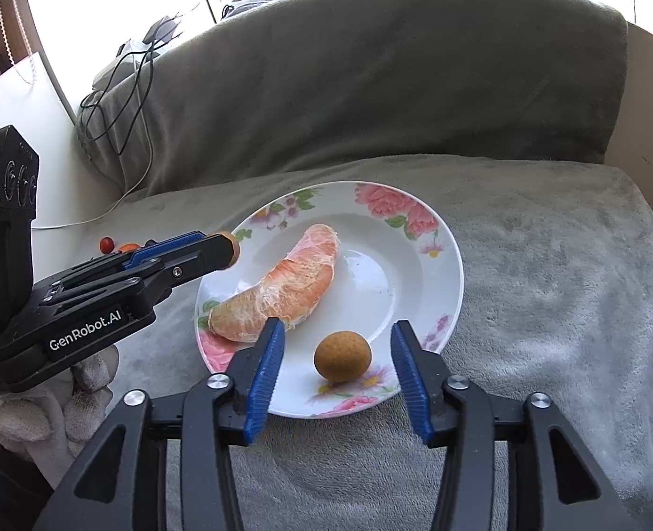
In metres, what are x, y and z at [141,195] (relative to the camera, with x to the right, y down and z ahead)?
(-0.339, -0.123, 0.442)

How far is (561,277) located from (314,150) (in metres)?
0.291

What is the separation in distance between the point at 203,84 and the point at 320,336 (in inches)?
12.38

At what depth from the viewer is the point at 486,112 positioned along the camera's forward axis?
23.7cm

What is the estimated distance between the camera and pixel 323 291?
0.605 ft

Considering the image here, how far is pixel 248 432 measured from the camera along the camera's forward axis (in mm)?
64

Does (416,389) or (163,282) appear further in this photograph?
(163,282)

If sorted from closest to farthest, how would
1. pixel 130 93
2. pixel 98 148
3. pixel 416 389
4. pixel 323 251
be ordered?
pixel 416 389 → pixel 323 251 → pixel 130 93 → pixel 98 148

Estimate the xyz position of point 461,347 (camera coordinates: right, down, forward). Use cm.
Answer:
(8.0, 4.9, 15.5)

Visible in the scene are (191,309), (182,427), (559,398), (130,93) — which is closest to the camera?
(182,427)

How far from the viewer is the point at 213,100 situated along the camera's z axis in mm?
295

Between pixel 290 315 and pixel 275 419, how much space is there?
0.066 m

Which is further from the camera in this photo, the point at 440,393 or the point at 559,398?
the point at 559,398

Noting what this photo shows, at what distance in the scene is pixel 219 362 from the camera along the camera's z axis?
163 millimetres

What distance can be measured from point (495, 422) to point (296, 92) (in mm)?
324

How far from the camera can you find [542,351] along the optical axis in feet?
0.429

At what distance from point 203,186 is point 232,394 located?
39.7cm

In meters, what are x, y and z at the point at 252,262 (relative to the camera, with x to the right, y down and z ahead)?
(-0.059, -0.002, 0.227)

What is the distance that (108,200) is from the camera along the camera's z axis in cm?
46.5

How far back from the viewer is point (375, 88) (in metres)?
0.253

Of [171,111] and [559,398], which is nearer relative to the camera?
[559,398]

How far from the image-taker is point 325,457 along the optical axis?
135 millimetres

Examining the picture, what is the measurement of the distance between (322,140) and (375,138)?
6.3cm
